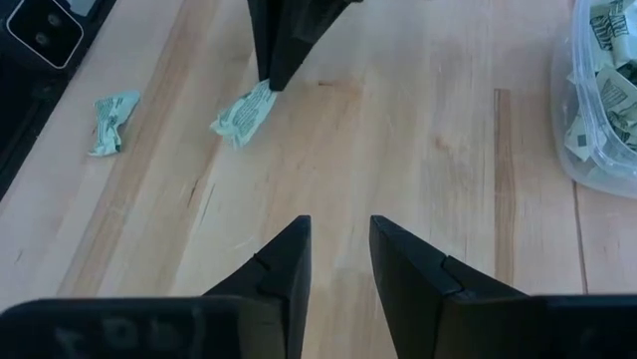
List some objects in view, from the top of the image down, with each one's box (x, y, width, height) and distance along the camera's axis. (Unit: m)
1. clear plastic container: [551, 0, 86, 198], 0.155 m
2. black electronic device: [0, 0, 115, 198], 0.230 m

